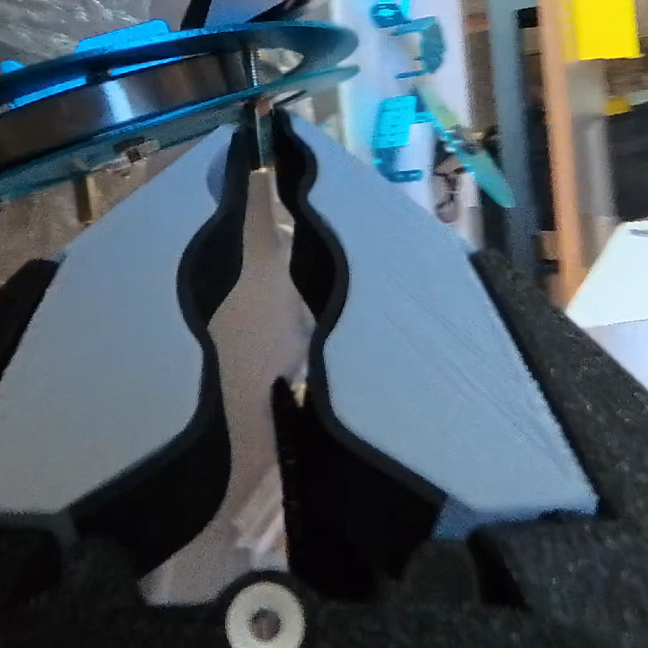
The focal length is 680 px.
- Compute the depth of the spot at pixel (195,528) in camera coordinates. (Unit: mm) Leave out the unit.
= 82
- In this picture, how far from the camera is the spot at pixel (176,280)? (Unit: mm) Leave out the unit.
= 89
- How far away from the viewer does the spot at pixel (115,285) sit? (Unit: mm) Leave out the unit.
= 88
- How far is the spot at pixel (185,460) from me, looking through this camera? (Unit: mm) Leave out the unit.
= 72
- How far away does the spot at pixel (126,313) sit from the point where this was shot? (Unit: mm) Leave out the unit.
= 85
- At what distance from the camera does the spot at pixel (588,569) appear? (Unit: mm) Leave out the unit.
= 66
